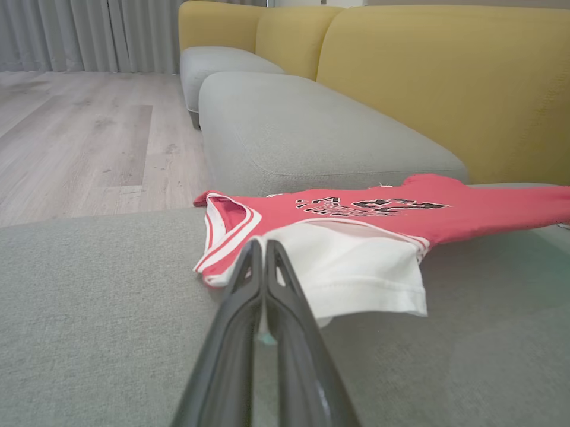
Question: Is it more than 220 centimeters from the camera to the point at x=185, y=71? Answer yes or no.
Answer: No.

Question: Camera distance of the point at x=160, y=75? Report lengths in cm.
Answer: Looks like 294.0 centimeters.

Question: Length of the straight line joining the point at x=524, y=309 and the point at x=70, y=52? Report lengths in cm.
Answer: Around 374.8 centimeters.

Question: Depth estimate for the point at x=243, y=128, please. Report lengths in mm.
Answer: The depth is 729 millimeters.

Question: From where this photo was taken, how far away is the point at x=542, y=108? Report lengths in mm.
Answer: About 647 millimeters from the camera.

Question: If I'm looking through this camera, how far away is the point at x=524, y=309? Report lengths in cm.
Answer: That's 26.4 centimeters.

